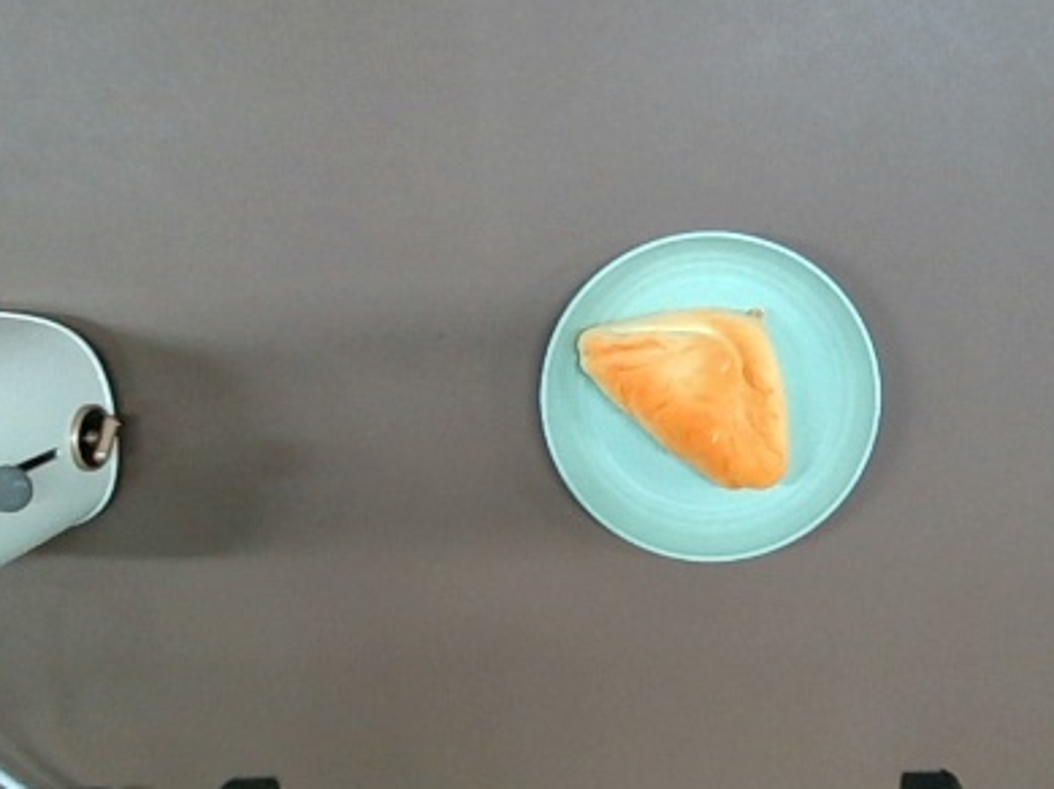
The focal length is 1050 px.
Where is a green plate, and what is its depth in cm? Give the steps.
Location: (635, 486)
Edge pixels: (540, 397), (879, 397)
Span in pixels = 879 - 540 = 339 px
Actual span ≈ 20.1 cm
Distance = focal length × actual span / span in pixels = 1050 × 20.1 / 339 = 62.3 cm
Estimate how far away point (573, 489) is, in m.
0.630
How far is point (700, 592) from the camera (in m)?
0.666
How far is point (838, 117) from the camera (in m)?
0.597
